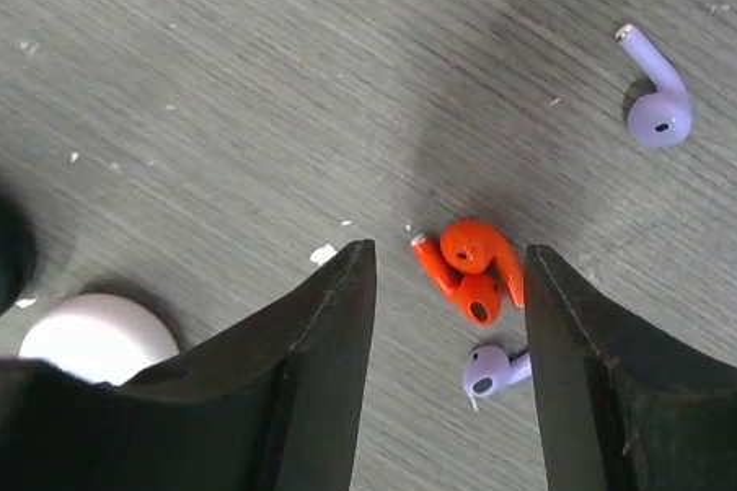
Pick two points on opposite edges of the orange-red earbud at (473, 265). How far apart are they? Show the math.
Actual size ≈ 2.8 cm
Endpoints: (449, 227), (500, 309)
Apparent size = √((500 − 449)² + (309 − 227)²) = 97 px
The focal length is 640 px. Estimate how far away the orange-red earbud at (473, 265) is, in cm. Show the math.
Distance from the camera = focal length × actual size ÷ apparent size = 640 × 2.8 ÷ 97 = 18.5 cm
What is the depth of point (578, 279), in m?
0.117
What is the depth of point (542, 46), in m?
0.170
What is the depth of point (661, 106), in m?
0.161
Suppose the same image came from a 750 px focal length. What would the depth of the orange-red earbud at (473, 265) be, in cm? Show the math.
Distance from the camera = focal length × actual size ÷ apparent size = 750 × 2.8 ÷ 97 = 21.6 cm
